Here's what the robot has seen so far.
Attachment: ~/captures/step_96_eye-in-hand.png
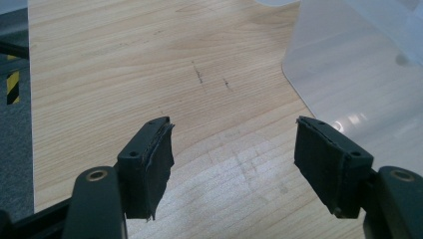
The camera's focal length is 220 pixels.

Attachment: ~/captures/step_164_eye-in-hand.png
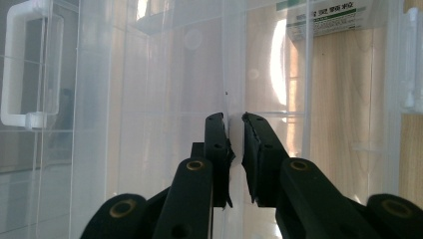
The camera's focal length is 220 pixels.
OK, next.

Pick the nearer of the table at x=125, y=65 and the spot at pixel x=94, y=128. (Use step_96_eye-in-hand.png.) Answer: the spot at pixel x=94, y=128
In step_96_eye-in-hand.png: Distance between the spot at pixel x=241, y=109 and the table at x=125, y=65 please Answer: Estimated: 123 mm.
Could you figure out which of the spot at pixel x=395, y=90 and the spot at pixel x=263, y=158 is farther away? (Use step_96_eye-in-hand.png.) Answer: I think the spot at pixel x=263, y=158.
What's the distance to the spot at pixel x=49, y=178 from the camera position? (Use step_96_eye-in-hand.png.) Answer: The camera is 162 mm from the spot at pixel x=49, y=178.
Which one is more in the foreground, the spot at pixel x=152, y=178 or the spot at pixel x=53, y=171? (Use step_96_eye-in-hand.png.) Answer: I'd say the spot at pixel x=152, y=178.
